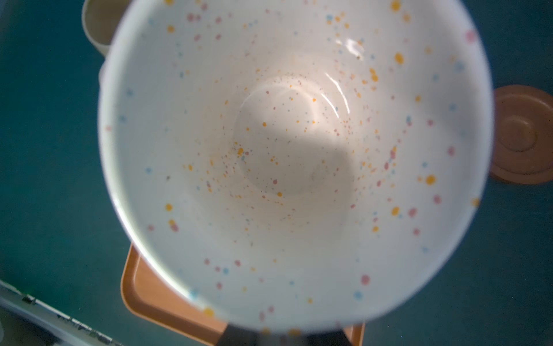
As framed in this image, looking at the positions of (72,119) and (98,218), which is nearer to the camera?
(98,218)

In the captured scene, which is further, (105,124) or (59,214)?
(59,214)

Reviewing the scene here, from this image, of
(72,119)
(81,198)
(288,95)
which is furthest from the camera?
(72,119)

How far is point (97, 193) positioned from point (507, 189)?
0.549 m

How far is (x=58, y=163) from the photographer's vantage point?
312 millimetres

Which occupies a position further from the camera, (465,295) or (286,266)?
(465,295)

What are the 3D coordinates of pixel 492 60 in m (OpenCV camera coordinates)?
(0.277, -0.120, 0.250)

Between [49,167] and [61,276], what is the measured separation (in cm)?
16.0

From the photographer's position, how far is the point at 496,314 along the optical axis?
0.213m

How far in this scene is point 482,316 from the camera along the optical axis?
21.4cm

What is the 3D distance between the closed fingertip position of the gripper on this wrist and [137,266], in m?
0.275

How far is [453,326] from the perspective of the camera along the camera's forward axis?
0.216 metres

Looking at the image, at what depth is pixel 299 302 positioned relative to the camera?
0.167 ft

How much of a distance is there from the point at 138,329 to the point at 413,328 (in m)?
0.345

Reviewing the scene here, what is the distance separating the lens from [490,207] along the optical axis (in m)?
0.228

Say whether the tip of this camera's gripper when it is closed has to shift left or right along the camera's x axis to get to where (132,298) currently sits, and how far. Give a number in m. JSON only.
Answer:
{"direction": "left", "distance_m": 0.194}

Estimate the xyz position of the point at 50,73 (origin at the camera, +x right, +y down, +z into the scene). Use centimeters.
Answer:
(-40.0, -14.1, 34.0)

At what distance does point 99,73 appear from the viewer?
0.327 m

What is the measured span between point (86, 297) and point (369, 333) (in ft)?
1.248

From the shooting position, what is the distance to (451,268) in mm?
224

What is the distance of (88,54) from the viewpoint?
0.335 metres

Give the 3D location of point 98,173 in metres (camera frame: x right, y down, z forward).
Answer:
(-0.277, 0.020, 0.300)

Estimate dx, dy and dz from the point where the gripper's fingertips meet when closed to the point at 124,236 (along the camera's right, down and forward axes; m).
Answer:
(-0.221, 0.053, 0.186)

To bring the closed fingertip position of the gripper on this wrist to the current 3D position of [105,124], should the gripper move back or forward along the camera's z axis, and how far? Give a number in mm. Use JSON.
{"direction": "back", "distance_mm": 51}

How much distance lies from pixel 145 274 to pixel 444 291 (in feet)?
1.229

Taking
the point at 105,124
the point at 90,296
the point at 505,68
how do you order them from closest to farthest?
the point at 105,124
the point at 505,68
the point at 90,296

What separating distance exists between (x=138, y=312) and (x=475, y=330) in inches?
15.75
